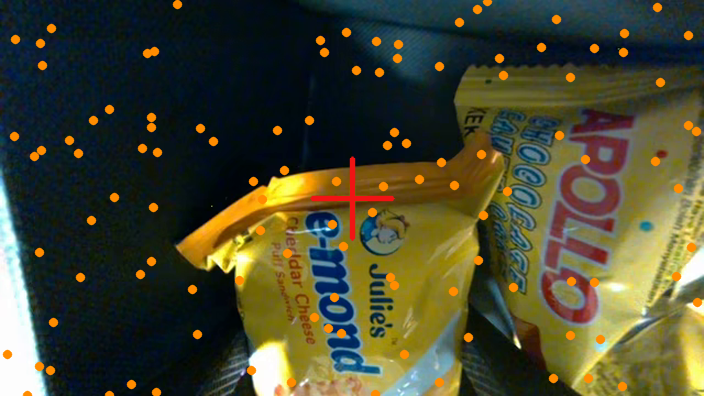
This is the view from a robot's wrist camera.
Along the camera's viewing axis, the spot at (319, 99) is 4.0 inches out.
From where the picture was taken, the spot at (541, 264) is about 2.8 inches away.
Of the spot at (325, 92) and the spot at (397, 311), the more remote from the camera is the spot at (325, 92).
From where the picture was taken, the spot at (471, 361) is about 3.2 inches away.
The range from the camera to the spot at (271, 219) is 2.6 inches.
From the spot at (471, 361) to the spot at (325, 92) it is 3.1 inches.
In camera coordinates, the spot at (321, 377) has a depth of 3.0 inches.
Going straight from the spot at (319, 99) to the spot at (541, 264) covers 2.7 inches.
